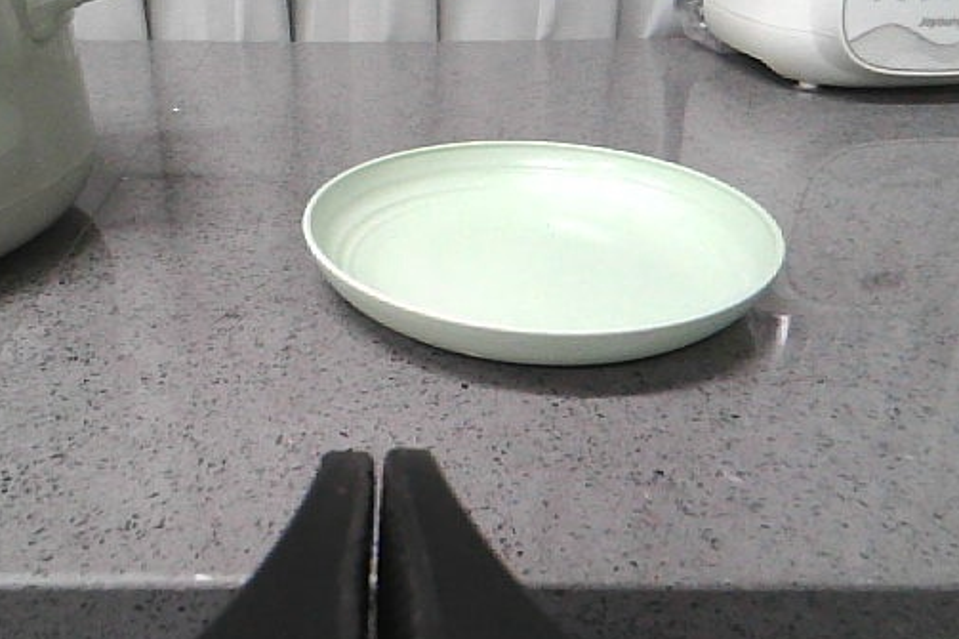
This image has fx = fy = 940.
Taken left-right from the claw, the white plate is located 6.4 centimetres to the right.
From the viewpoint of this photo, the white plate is 42.3 centimetres away.
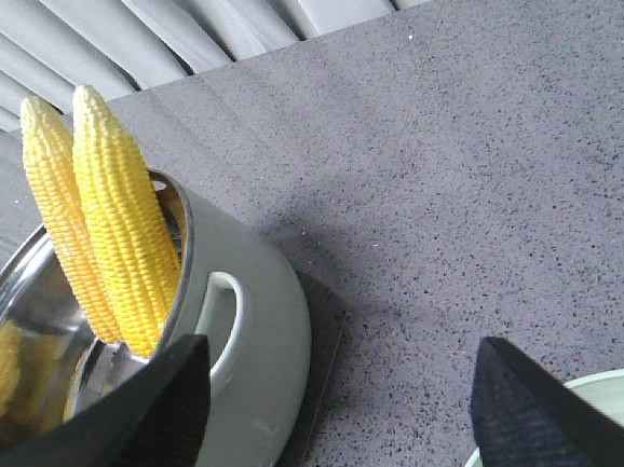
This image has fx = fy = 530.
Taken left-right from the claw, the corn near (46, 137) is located 18.6 centimetres to the left.
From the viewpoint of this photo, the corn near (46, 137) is 34.2 centimetres away.
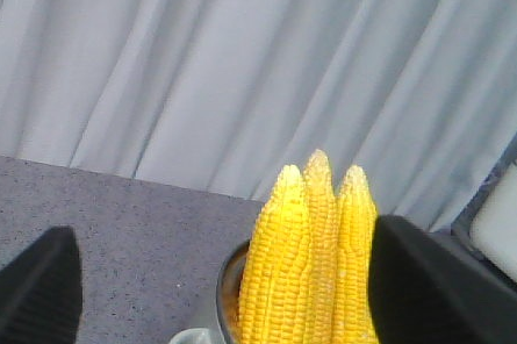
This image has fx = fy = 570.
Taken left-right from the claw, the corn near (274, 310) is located 3.4 centimetres to the right.
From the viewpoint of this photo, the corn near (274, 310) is 35.3 centimetres away.
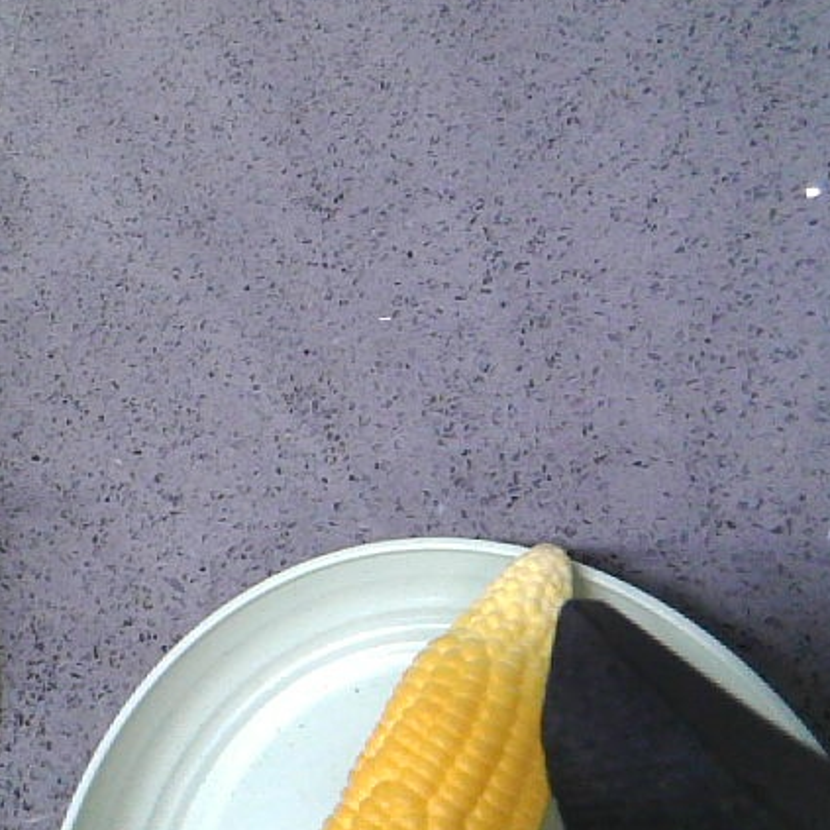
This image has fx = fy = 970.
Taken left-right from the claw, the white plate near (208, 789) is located 1.8 centimetres to the left.
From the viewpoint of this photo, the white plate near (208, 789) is 26.9 centimetres away.
